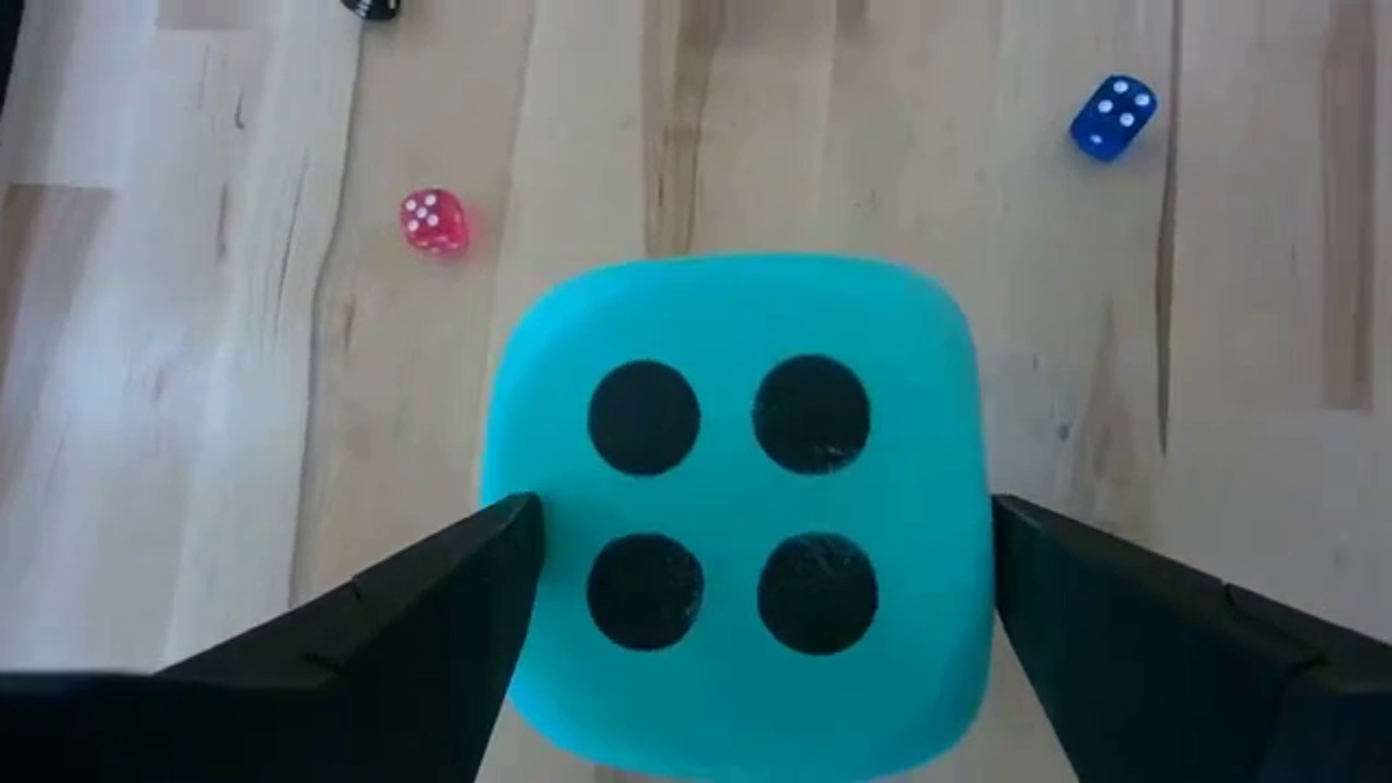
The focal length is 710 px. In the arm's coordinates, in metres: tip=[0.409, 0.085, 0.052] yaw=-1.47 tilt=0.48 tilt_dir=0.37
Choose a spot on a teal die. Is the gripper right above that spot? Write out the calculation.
Teal die: at (736, 412)
Where the gripper would land: (767, 520)
Offset right in the picture ≈ -0.004 m
Offset up in the picture ≈ 0.017 m
Picture right, in the arm's axes = (cos(yaw), sin(yaw)) = (cos(-1.47), sin(-1.47)) = (0.101, -0.995)
Picture up, in the arm's axes = (-sin(yaw), cos(yaw)) = (0.995, 0.101)
Move = offset right * picture right + offset up * picture up = -0.004 * (0.101, -0.995) + 0.017 * (0.995, 0.101) = (0.017, 0.006) m
Goal = tip + move = (0.409, 0.085) + (0.017, 0.006) = (0.426, 0.091) m
Distance to move = sqrt(0.017^2 + 0.006^2) = 0.018 m
Lined up (within 0.02 m)? 0.018 < 0.02, so yes
